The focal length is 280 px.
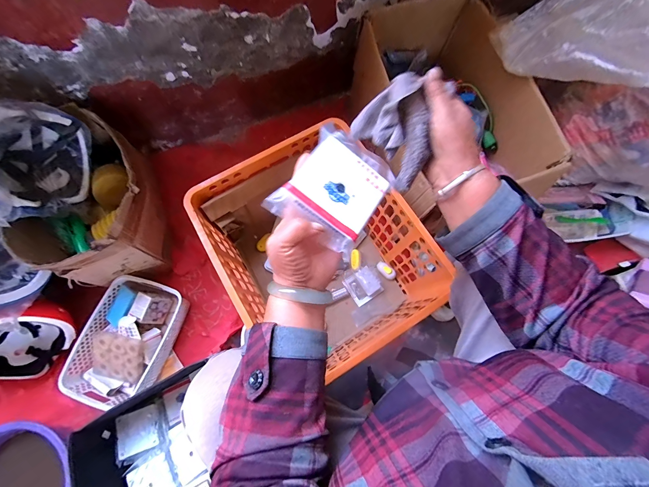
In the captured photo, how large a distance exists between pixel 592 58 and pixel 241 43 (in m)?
0.77

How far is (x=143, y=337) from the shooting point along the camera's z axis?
700 millimetres

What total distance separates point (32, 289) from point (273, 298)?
27.13 inches

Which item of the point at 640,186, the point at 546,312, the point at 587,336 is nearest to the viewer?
the point at 587,336

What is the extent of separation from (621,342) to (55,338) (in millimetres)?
1134

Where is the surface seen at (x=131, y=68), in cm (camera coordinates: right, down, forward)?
(-45.5, -41.0, 65.6)

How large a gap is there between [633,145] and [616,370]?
0.68 meters

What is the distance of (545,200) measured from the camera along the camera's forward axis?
836 millimetres

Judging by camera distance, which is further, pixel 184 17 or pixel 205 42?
pixel 205 42

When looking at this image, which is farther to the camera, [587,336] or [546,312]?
[546,312]

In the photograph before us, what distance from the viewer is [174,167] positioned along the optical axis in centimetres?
91.6

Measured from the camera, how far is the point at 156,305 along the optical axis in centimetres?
71.7

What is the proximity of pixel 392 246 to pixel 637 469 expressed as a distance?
0.61 meters

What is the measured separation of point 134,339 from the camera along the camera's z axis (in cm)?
68.6

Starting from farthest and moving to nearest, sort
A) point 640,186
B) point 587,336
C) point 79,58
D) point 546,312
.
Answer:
point 640,186
point 79,58
point 546,312
point 587,336

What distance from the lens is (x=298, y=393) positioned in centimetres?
27.1

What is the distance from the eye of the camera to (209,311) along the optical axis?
797mm

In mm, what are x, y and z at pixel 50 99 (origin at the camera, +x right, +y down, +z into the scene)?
(-625, -328, 637)

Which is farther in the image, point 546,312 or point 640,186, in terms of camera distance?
point 640,186

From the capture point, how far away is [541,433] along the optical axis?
196 mm

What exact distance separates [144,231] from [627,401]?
32.15 inches

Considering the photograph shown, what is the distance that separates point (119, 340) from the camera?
26.95 inches

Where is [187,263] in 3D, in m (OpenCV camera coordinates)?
(-0.407, 0.060, 0.827)
